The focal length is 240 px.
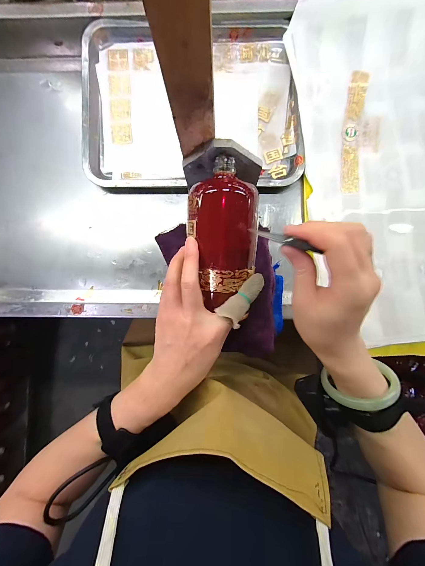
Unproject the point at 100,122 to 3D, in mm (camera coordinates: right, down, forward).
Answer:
(-180, -259, 381)

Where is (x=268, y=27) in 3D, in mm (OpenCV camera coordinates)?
(87, -399, 368)

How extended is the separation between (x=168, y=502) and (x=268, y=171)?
42.8 cm

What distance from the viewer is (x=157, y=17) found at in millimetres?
146

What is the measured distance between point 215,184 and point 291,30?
311 millimetres

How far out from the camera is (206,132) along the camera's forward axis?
24.4 cm

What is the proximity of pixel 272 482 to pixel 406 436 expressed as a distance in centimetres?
17.4

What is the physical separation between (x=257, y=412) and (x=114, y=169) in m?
0.403

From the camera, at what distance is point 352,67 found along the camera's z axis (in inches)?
14.44

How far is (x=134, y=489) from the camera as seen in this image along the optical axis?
20.5cm

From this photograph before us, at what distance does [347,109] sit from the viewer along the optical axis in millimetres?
368

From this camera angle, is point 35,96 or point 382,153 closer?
point 382,153

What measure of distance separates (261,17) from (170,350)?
51.1 centimetres

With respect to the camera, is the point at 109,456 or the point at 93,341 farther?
the point at 93,341

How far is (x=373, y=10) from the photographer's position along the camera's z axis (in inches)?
13.90

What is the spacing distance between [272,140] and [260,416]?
39.2cm

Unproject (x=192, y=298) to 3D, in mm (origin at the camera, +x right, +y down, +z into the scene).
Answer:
(-21, 16, 248)

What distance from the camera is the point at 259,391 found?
40.7 cm

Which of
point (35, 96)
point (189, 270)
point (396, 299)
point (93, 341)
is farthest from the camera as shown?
point (93, 341)

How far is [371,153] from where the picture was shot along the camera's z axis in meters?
0.367

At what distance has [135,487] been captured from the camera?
20.7 cm

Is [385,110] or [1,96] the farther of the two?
[1,96]

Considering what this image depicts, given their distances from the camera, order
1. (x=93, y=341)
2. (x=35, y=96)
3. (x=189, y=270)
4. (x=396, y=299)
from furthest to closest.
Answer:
(x=93, y=341) → (x=35, y=96) → (x=396, y=299) → (x=189, y=270)
